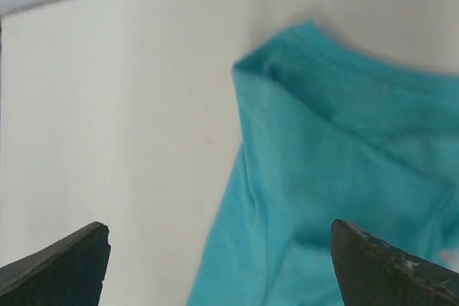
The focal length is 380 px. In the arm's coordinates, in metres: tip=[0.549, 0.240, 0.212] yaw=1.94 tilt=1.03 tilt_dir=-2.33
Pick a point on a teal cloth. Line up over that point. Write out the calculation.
Teal cloth: at (387, 147)
Going straight down, the gripper lands at: (357, 206)
Offset right in the picture ~ 0.023 m
Offset up in the picture ~ 0.045 m
Picture right, in the arm's axes = (cos(yaw), sin(yaw)) = (cos(1.94), sin(1.94)) = (-0.361, 0.933)
Picture up, in the arm's axes = (-sin(yaw), cos(yaw)) = (-0.933, -0.361)
Move = offset right * picture right + offset up * picture up = 0.023 * (-0.361, 0.933) + 0.045 * (-0.933, -0.361) = (-0.050, 0.005) m
New position = tip + move = (0.549, 0.240) + (-0.050, 0.005) = (0.499, 0.245) m
Length of the move = sqrt((-0.050)**2 + 0.005**2) = 0.050 m
Lined up to begin with (within 0.02 m)? 0.050 >= 0.02, so no
